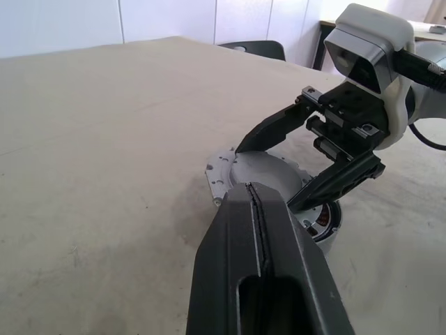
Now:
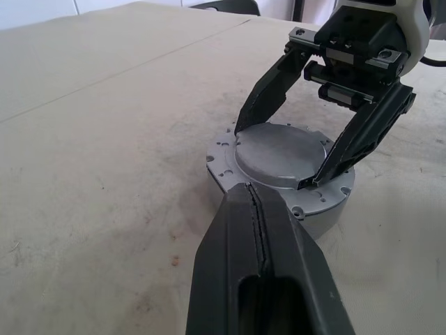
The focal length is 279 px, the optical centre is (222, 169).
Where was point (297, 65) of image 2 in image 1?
[302, 115]
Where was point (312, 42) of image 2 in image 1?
[317, 101]
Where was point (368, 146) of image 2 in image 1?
moved
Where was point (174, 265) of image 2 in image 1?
[178, 284]
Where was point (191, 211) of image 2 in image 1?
[198, 237]
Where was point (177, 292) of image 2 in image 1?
[178, 308]
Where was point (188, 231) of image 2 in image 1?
[193, 255]
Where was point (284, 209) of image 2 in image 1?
on the gripper
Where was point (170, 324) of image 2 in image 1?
out of view
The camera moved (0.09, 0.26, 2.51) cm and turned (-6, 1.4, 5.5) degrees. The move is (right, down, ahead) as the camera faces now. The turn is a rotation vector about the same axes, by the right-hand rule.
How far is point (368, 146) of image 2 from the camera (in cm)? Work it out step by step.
Match in image 1: it moved, so can't triangulate
Depth by eye ≈ 15.1 cm
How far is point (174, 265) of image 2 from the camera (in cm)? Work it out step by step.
Match in image 1: (178, 284)
Lens distortion: small
With the camera's turn undone = (178, 284) rotated by (6, -1.4, -5.5) degrees = (182, 255)
Shift in y = 255 − 265 = -10 px
Pixels from centre = 255 − 169 = 86 px
Depth = (focal length × move down − pixels from centre × move ahead) ÷ shift = (279 × 0.26 − 86 × 2.51) ÷ (-10) = (72.54 − 215.86) ÷ (-10) = -143.32 ÷ (-10) = 14.3 cm
